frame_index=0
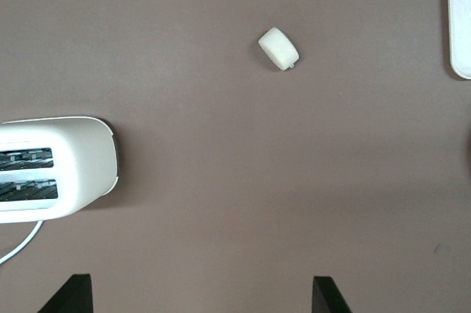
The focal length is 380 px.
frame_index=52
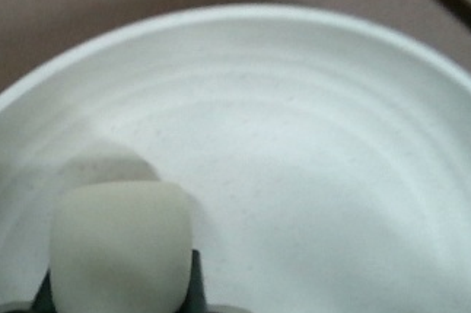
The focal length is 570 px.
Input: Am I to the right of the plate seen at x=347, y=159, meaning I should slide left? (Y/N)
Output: N.
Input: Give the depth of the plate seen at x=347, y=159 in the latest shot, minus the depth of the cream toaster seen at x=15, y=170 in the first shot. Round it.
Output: -33 centimetres.
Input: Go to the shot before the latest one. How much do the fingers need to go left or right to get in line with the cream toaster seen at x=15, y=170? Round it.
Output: Left: 27 centimetres.
